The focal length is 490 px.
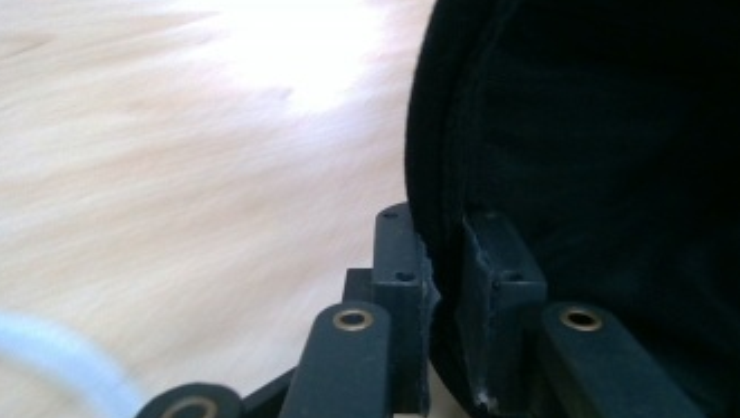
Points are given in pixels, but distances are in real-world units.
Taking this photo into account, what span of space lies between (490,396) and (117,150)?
5.69 inches

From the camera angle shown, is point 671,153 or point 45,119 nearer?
point 45,119

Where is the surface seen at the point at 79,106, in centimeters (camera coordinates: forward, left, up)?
(17.5, 10.2, 3.6)

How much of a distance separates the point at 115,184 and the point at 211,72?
64 mm

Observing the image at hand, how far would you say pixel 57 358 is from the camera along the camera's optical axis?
4.75 inches

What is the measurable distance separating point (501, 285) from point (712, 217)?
15.5 centimetres

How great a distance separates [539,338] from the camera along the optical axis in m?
0.070

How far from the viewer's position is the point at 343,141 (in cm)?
18.3

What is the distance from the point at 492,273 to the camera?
7.8cm

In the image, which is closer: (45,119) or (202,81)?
(45,119)

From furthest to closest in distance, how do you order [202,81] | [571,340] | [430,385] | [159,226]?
[202,81]
[159,226]
[430,385]
[571,340]

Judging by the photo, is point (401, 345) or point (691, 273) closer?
point (401, 345)

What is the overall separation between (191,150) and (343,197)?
0.055 m

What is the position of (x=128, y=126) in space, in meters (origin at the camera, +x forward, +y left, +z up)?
(0.172, 0.084, 0.029)

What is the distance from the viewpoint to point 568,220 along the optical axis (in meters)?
0.172

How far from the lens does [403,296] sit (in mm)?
78

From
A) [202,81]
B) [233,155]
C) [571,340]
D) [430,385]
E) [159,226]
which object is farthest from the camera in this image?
[202,81]

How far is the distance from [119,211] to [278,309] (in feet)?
0.193

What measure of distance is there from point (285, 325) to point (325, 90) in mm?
103

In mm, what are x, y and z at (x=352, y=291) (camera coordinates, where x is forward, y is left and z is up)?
(89, 3, -15)

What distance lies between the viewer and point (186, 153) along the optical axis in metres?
0.169

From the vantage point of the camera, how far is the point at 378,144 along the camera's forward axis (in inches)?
7.28

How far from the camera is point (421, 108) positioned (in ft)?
0.260
